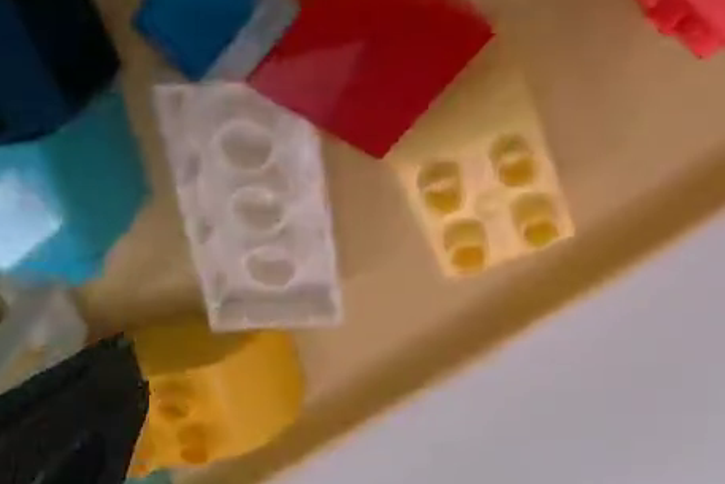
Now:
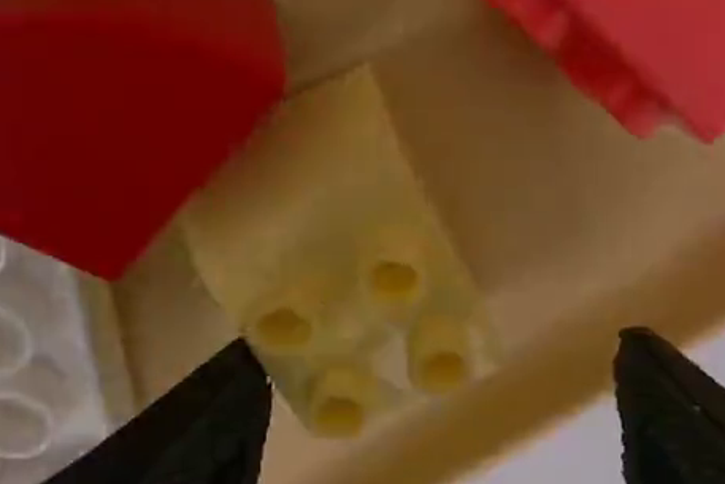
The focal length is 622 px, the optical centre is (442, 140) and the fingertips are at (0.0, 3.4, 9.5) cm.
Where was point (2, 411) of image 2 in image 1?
[265, 258]
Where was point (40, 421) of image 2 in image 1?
[289, 264]
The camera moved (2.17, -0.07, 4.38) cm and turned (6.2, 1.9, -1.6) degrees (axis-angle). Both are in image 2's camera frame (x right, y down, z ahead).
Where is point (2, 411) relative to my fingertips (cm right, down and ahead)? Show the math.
Same point in image 1: (265, 258)
Lens distortion: small
Without the rotation = (265, 258) rotated by (-6.2, -1.9, 1.6) degrees = (233, 326)
Disparity in x = 233 - 2 = 231 px
Pixels from centre = 233 - 442 = -209 px
Depth = (focal length × move right - pixels from centre × move ahead) / disparity = (622 × 2.17 - (-209) × 4.38) / 231 = (1349.74 - (-915.42)) / 231 = 2265.16 / 231 = 9.8 cm
Right of the camera = (x - centre x) × depth / focal length = (2 - 442) × 9.8 / 622 = -6.9 cm
Down from the camera = (y - centre y) × depth / focal length = (411 - 140) × 9.8 / 622 = 4.3 cm
Offset = (right, down, depth) - fingertips = (-6.9, 4.3, 9.8) - (0.0, 3.4, 9.5) = (-6.9, 0.9, 0.3) cm
Between the fingers? no
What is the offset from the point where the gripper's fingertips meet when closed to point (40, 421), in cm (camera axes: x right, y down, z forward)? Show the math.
Same point in image 1: (289, 264)
Lens distortion: small
Without the rotation = (289, 264) rotated by (-6.2, -1.9, 1.6) degrees = (258, 332)
Disparity in x = 258 - 40 = 218 px
Pixels from centre = 258 - 442 = -184 px
Depth = (focal length × move right - pixels from centre × move ahead) / disparity = (622 × 2.17 - (-184) × 4.38) / 218 = (1349.74 - (-805.92)) / 218 = 2155.66 / 218 = 9.9 cm
Right of the camera = (x - centre x) × depth / focal length = (40 - 442) × 9.9 / 622 = -6.4 cm
Down from the camera = (y - centre y) × depth / focal length = (421 - 140) × 9.9 / 622 = 4.5 cm
Offset = (right, down, depth) - fingertips = (-6.4, 4.5, 9.9) - (0.0, 3.4, 9.5) = (-6.4, 1.1, 0.4) cm
Between the fingers? no
